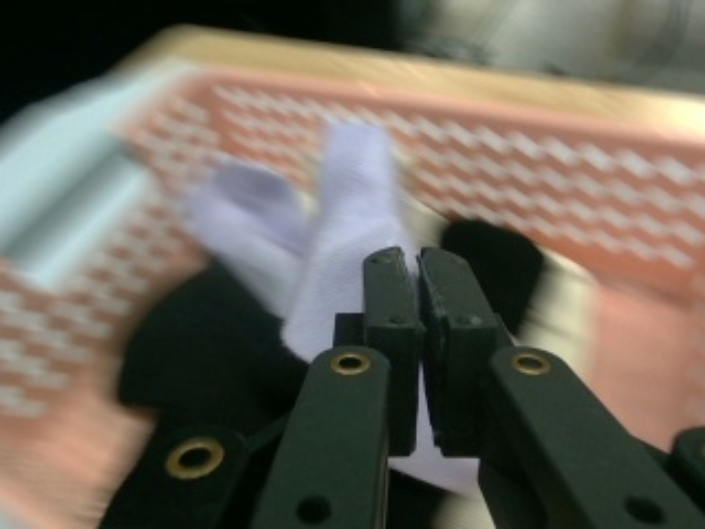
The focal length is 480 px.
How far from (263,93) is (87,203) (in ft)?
0.34

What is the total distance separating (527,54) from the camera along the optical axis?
1.48 metres

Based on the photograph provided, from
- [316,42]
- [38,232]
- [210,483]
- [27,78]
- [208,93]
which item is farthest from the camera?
[316,42]

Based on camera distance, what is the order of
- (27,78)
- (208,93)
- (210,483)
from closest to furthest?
1. (210,483)
2. (208,93)
3. (27,78)

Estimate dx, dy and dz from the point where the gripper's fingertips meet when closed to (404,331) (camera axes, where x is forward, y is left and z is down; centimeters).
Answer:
(-3.3, 0.5, 0.5)

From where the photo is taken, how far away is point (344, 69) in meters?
0.43

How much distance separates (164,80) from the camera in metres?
0.47

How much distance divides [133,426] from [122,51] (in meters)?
1.23

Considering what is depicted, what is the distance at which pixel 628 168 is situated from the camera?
0.632ft

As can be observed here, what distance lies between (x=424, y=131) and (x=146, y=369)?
0.579ft

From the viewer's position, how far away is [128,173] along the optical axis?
0.25 metres

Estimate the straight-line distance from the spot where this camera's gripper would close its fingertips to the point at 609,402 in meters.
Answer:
0.14

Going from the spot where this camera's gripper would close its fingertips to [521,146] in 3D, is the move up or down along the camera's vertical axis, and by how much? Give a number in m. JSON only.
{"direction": "up", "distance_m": 0.059}

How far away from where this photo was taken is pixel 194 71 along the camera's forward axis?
0.895ft

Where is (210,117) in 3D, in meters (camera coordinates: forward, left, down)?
(0.280, 0.082, -0.085)

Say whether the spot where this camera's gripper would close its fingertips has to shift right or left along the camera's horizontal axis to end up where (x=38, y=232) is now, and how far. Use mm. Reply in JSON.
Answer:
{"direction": "left", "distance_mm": 152}

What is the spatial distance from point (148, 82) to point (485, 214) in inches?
15.10

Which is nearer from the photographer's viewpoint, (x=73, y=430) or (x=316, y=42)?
(x=73, y=430)

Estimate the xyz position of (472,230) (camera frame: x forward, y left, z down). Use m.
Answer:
(0.239, -0.061, -0.017)

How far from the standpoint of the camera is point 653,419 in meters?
0.19

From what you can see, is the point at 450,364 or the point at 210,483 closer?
the point at 210,483

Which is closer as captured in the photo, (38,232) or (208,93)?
(38,232)

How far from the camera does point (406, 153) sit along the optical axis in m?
0.24

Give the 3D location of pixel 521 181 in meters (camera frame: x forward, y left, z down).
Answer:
(0.222, -0.080, -0.039)

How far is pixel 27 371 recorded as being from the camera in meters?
0.22

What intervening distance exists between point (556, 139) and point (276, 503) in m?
0.19
